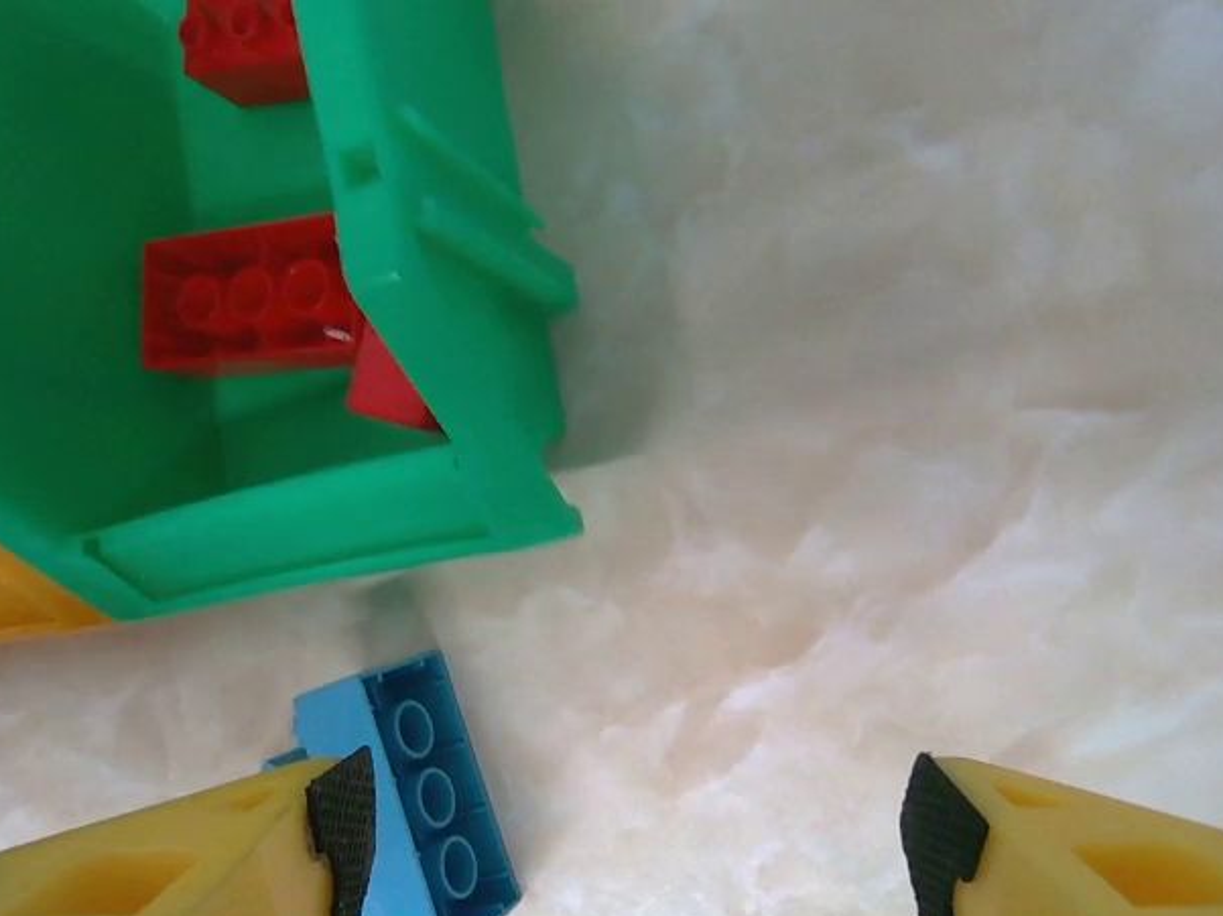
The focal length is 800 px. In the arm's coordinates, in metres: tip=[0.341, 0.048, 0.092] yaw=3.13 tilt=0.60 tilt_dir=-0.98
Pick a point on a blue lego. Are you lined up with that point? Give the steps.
Blue lego: at (443, 884)
Spot straight below the gripper: (775, 674)
Gap right in the picture ~ -0.068 m
Gap up in the picture ~ -0.046 m
Picture right, in the arm's axes = (cos(yaw), sin(yaw)) = (cos(3.13), sin(3.13)) = (-1.000, 0.012)
Picture up, in the arm's axes = (-sin(yaw), cos(yaw)) = (-0.012, -1.000)
Move = gap right * picture right + gap up * picture up = -0.068 * (-1.000, 0.012) + (-0.046) * (-0.012, -1.000) = (0.069, 0.045) m
New position = tip + move = (0.341, 0.048) + (0.069, 0.045) = (0.410, 0.093) m
Distance to move = sqrt(0.069**2 + 0.045**2) = 0.082 m
Lined up (within 0.02 m)? 0.082 >= 0.02, so no
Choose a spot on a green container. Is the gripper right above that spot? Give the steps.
Green container: at (155, 492)
Spot straight below the gripper: (775, 674)
Gap right in the picture ~ -0.141 m
Gap up in the picture ~ 0.040 m
Picture right, in the arm's axes = (cos(yaw), sin(yaw)) = (cos(3.13), sin(3.13)) = (-1.000, 0.012)
Picture up, in the arm's axes = (-sin(yaw), cos(yaw)) = (-0.012, -1.000)
Move = gap right * picture right + gap up * picture up = -0.141 * (-1.000, 0.012) + 0.040 * (-0.012, -1.000) = (0.141, -0.042) m
New position = tip + move = (0.341, 0.048) + (0.141, -0.042) = (0.482, 0.006) m
Distance to move = sqrt(0.141**2 + (-0.042)**2) = 0.147 m
Lined up (within 0.02 m)? 0.147 >= 0.02, so no
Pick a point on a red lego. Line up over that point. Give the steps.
Red lego: at (240, 41)
Spot straight below the gripper: (775, 674)
Gap right in the picture ~ -0.121 m
Gap up in the picture ~ 0.149 m
Picture right, in the arm's axes = (cos(yaw), sin(yaw)) = (cos(3.13), sin(3.13)) = (-1.000, 0.012)
Picture up, in the arm's axes = (-sin(yaw), cos(yaw)) = (-0.012, -1.000)
Move = gap right * picture right + gap up * picture up = -0.121 * (-1.000, 0.012) + 0.149 * (-0.012, -1.000) = (0.119, -0.150) m
New position = tip + move = (0.341, 0.048) + (0.119, -0.150) = (0.460, -0.102) m
Distance to move = sqrt(0.119**2 + (-0.150)**2) = 0.191 m
Lined up before the move (within 0.02 m)? 0.191 >= 0.02, so no
